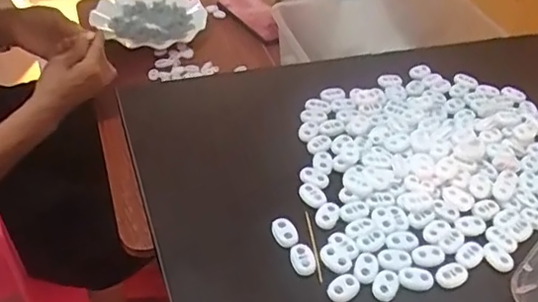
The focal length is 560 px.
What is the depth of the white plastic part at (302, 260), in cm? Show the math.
Endpoints: (302, 243), (302, 276)
Real size ≈ 2.1 cm
Size in pixels = 276 - 243 = 33 px
Depth = focal length × real size / size in pixels = 560 × 2.1 / 33 = 35.6 cm
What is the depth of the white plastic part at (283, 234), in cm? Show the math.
Endpoints: (284, 218), (284, 248)
Real size ≈ 2.0 cm
Size in pixels = 248 - 218 = 30 px
Depth = focal length × real size / size in pixels = 560 × 2.0 / 30 = 37.3 cm
